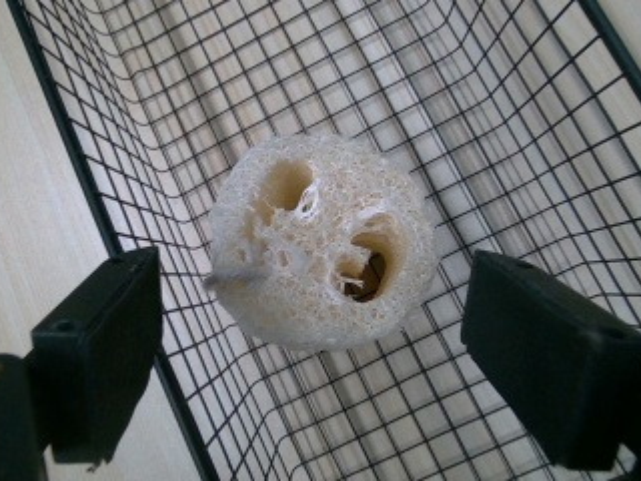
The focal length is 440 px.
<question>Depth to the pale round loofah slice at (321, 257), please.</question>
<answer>Around 11.2 centimeters.</answer>
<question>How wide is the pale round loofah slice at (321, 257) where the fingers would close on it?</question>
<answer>Probably around 5.7 centimeters.</answer>
